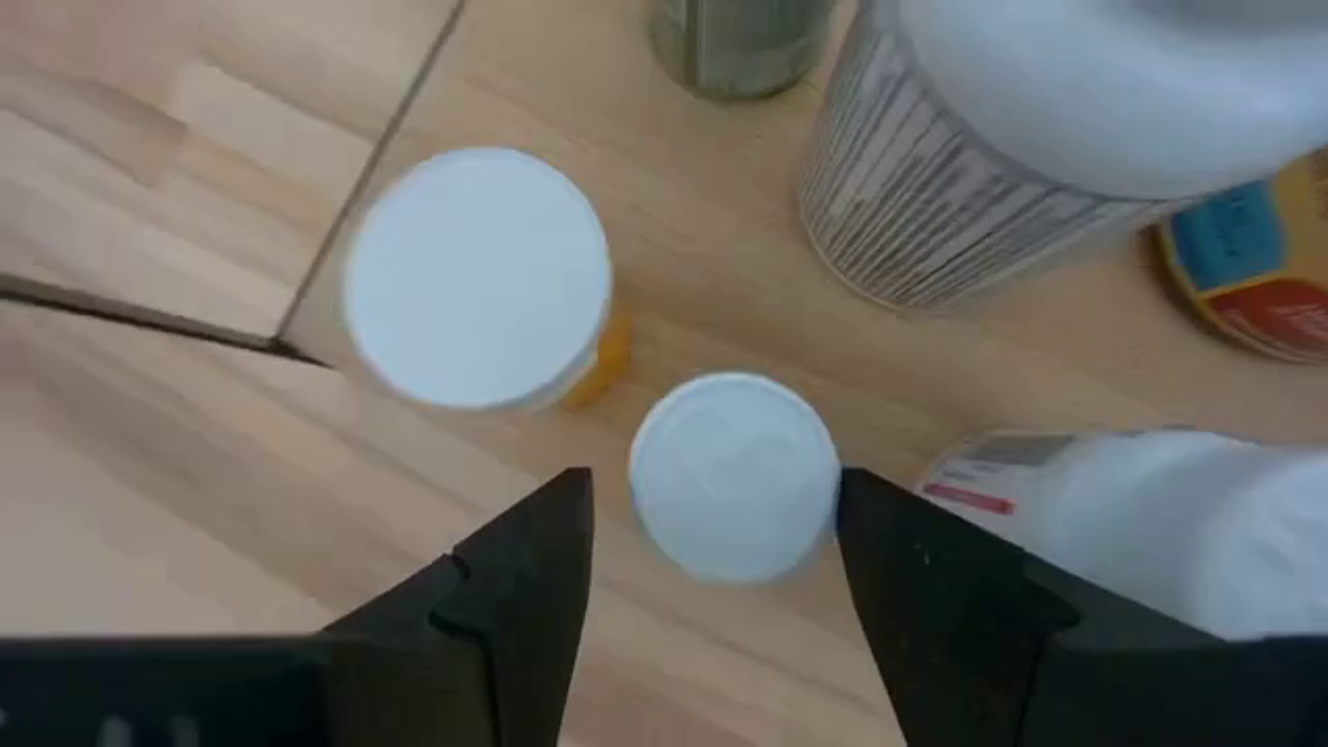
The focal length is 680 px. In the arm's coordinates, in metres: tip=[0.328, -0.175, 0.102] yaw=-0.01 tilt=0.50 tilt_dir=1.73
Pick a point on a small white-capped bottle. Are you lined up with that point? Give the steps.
Small white-capped bottle: at (731, 476)
Spot straight below the gripper: (725, 493)
Offset right in the image ≈ 0.001 m
Offset up in the image ≈ 0.002 m
Image right, in the arm's axes = (cos(yaw), sin(yaw)) = (cos(-0.01), sin(-0.01)) = (1.000, -0.010)
Image up, in the arm's axes = (-sin(yaw), cos(yaw)) = (0.010, 1.000)
Move = offset right × image right + offset up × image up = 0.001 × (1.000, -0.010) + 0.002 × (0.010, 1.000) = (0.001, 0.002) m
Goal = tip + move = (0.328, -0.175) + (0.001, 0.002) = (0.329, -0.173) m
Distance to move = √(0.001² + 0.002²) = 0.002 m
Lined up (within 0.02 m)? 0.002 < 0.02, so yes
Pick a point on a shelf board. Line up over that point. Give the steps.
Shelf board: at (685, 229)
Spot straight below the gripper: (725, 493)
Offset right in the image ≈ -0.010 m
Offset up in the image ≈ 0.067 m
Image right, in the arm's axes = (cos(yaw), sin(yaw)) = (cos(-0.01), sin(-0.01)) = (1.000, -0.010)
Image up, in the arm's axes = (-sin(yaw), cos(yaw)) = (0.010, 1.000)
Move = offset right × image right + offset up × image up = -0.010 × (1.000, -0.010) + 0.067 × (0.010, 1.000) = (-0.009, 0.067) m
Goal = tip + move = (0.328, -0.175) + (-0.009, 0.067) = (0.319, -0.108) m
Distance to move = √((-0.009)² + 0.067²) = 0.068 m
Already lined up (within 0.02 m)? 0.068 ≥ 0.02, so no
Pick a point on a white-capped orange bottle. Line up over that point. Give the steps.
White-capped orange bottle: at (478, 279)
Spot straight below the gripper: (725, 493)
Offset right in the image ≈ -0.039 m
Offset up in the image ≈ 0.034 m
Image right, in the arm's axes = (cos(yaw), sin(yaw)) = (cos(-0.01), sin(-0.01)) = (1.000, -0.010)
Image up, in the arm's axes = (-sin(yaw), cos(yaw)) = (0.010, 1.000)
Move = offset right × image right + offset up × image up = -0.039 × (1.000, -0.010) + 0.034 × (0.010, 1.000) = (-0.039, 0.034) m
Goal = tip + move = (0.328, -0.175) + (-0.039, 0.034) = (0.289, -0.141) m
Distance to move = √((-0.039)² + 0.034²) = 0.052 m
Already lined up (within 0.02 m)? 0.052 ≥ 0.02, so no
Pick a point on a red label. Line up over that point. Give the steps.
Red label: at (972, 499)
Spot straight below the gripper: (725, 493)
Offset right in the image ≈ 0.048 m
Offset up in the image ≈ -0.003 m
Image right, in the arm's axes = (cos(yaw), sin(yaw)) = (cos(-0.01), sin(-0.01)) = (1.000, -0.010)
Image up, in the arm's axes = (-sin(yaw), cos(yaw)) = (0.010, 1.000)
Move = offset right × image right + offset up × image up = 0.048 × (1.000, -0.010) + (-0.003) × (0.010, 1.000) = (0.048, -0.003) m
Goal = tip + move = (0.328, -0.175) + (0.048, -0.003) = (0.376, -0.178) m
Distance to move = √(0.048² + (-0.003)²) = 0.048 m
Already lined up (within 0.02 m)? 0.048 ≥ 0.02, so no
